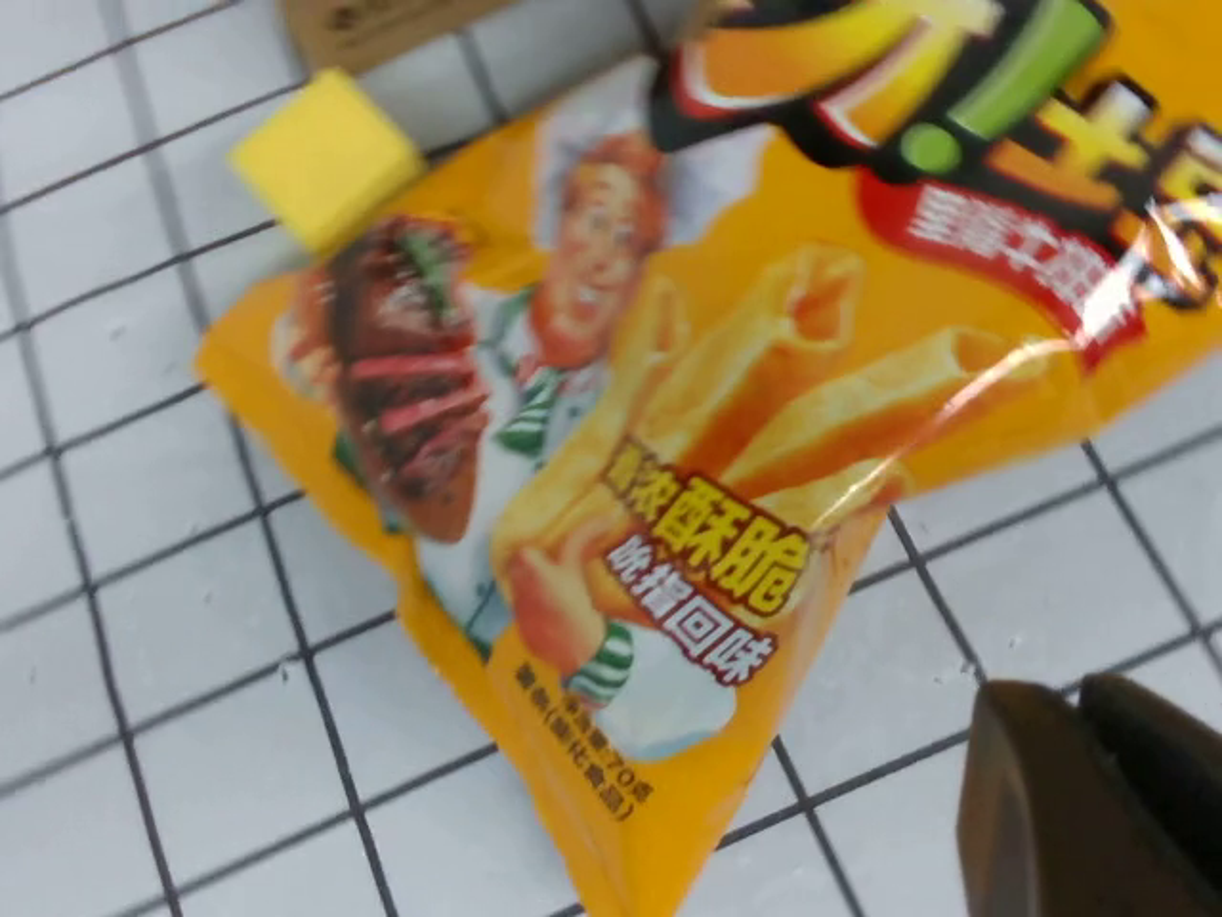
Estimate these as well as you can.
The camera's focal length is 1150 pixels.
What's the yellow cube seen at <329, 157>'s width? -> 3.8cm
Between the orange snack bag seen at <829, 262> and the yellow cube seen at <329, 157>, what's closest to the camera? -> the orange snack bag
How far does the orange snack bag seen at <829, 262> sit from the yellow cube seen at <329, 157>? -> 14.6cm
